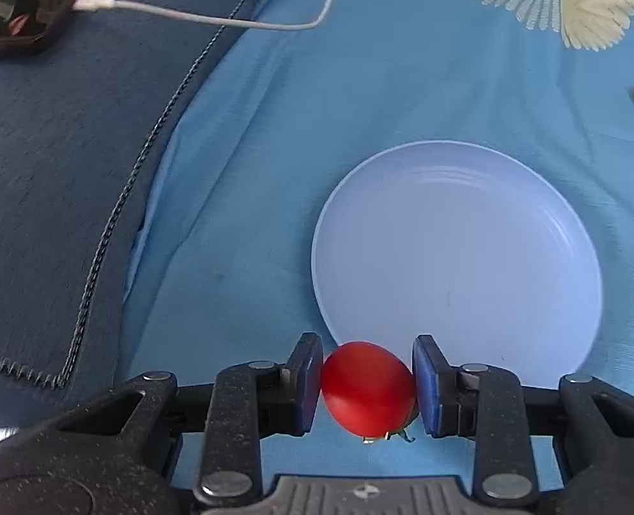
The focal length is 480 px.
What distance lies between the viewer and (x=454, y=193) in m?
0.329

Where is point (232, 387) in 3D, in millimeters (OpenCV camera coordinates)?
(-18, 26, 95)

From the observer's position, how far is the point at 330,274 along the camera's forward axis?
294 millimetres

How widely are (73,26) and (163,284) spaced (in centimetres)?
17.1

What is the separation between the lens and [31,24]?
19.3 centimetres

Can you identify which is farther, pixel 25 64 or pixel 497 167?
pixel 497 167

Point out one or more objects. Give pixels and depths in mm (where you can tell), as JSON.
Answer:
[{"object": "red tomato", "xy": [368, 395], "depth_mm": 132}, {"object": "white charging cable", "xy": [296, 27]}, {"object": "empty pale blue plate", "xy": [461, 244], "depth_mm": 316}]

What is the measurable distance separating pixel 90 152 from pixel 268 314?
145 millimetres

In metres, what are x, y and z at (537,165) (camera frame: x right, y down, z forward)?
(0.176, -0.073, 0.349)

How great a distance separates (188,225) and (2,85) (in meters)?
0.162

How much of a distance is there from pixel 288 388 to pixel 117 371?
0.215 meters

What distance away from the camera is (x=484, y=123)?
0.364 meters

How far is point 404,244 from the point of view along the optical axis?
31.5cm

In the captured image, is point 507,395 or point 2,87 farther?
point 2,87

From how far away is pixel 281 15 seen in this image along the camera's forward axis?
42.3 centimetres

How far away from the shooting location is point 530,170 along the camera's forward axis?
12.60 inches

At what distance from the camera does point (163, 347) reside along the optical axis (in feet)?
0.940

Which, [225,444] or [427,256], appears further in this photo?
[427,256]
